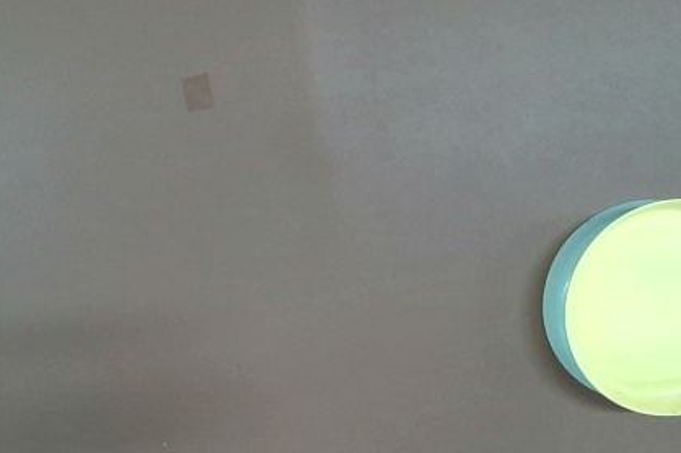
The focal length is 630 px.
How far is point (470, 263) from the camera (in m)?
0.560
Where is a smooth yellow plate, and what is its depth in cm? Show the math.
Pixel: (676, 289)
Edge pixels: (675, 201), (675, 414)
Size in pixels = 414 - 201 = 213 px
Real size ≈ 18.6 cm
Distance from the camera = focal length × real size / size in pixels = 630 × 18.6 / 213 = 55.0 cm
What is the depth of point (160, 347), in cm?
57.0
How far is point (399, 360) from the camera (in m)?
0.569
